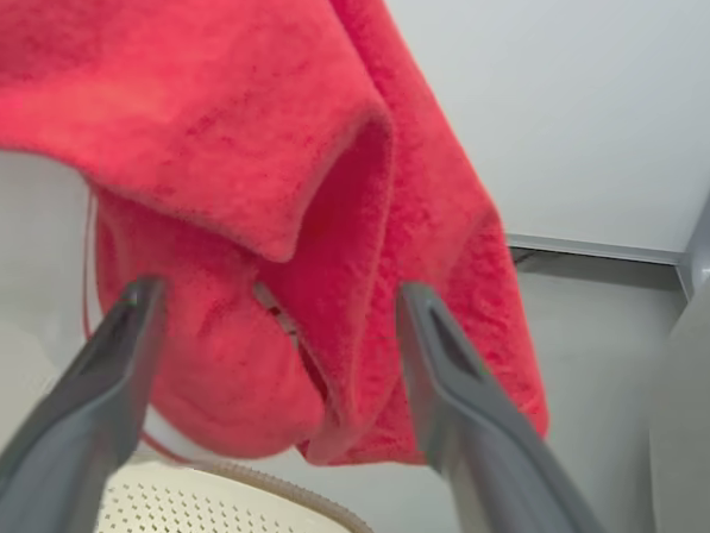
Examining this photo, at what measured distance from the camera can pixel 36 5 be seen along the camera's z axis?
8.6 centimetres

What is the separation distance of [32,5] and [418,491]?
588 millimetres

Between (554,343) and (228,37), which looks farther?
(554,343)

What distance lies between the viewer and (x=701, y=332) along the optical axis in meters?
0.454

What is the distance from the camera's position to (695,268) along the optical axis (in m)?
0.741

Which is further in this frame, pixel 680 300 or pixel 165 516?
pixel 680 300

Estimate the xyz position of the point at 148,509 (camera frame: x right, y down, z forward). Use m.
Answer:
(-0.184, 0.216, 0.494)

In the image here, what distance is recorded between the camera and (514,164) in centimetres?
72.1

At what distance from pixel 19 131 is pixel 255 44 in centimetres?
4.0

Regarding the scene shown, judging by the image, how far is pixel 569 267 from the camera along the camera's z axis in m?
0.852

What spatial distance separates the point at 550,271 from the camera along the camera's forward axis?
0.846m

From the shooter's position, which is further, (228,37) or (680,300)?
(680,300)

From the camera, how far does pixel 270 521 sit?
1.497 ft

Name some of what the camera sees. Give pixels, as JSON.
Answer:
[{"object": "hanging cloth", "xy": [194, 80]}]

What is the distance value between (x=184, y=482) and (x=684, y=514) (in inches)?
14.19

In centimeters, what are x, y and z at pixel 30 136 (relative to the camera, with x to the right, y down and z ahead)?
(-5.0, -2.0, 8.3)

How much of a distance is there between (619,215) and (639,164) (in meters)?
0.073

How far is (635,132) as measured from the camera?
66.7 cm
